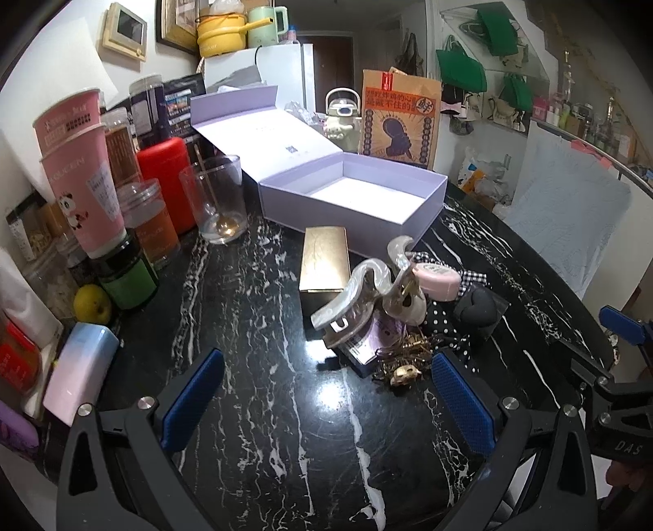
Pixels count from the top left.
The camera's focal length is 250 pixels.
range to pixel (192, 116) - 0.348 metres.
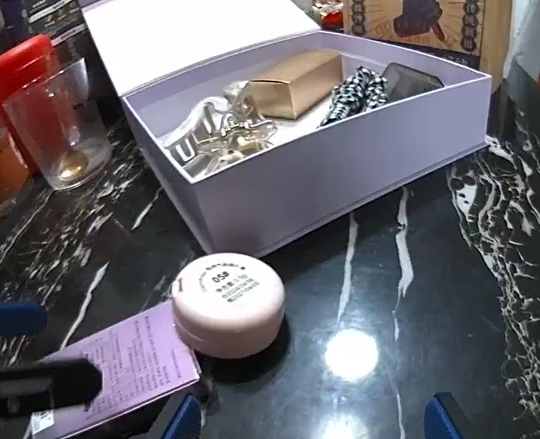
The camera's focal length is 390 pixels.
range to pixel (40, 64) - 0.348 metres.
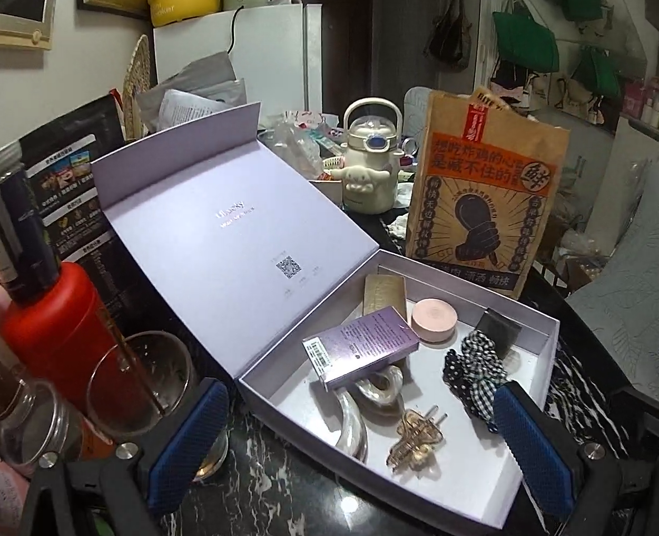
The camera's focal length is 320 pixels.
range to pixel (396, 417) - 0.258 metres.
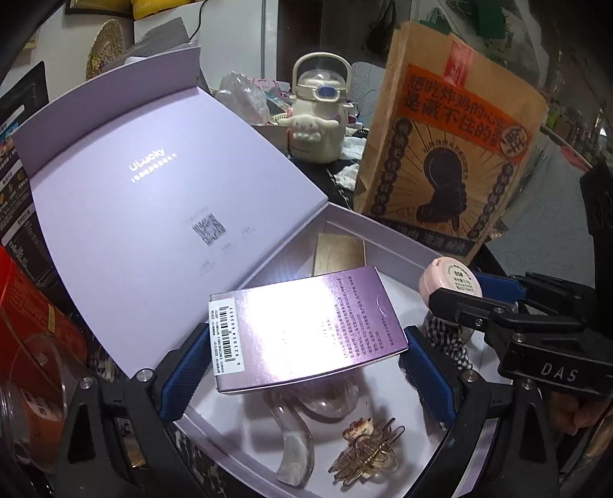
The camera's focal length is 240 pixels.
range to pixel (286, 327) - 0.101 metres.
